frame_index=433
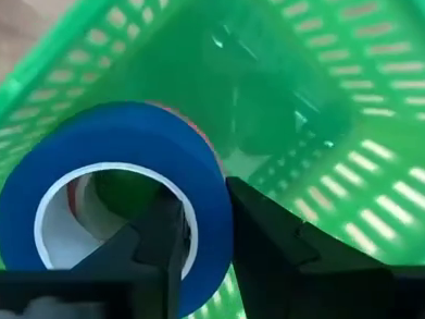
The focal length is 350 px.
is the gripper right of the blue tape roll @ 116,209 Yes.
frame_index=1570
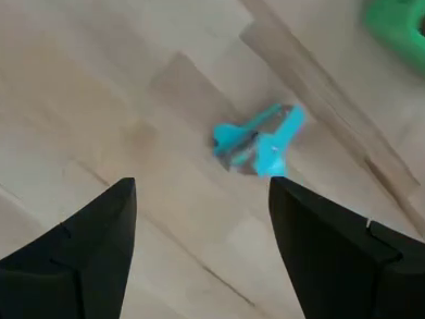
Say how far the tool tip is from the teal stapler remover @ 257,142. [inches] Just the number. 3.8
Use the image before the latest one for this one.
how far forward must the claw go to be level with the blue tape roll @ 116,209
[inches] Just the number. 0.8
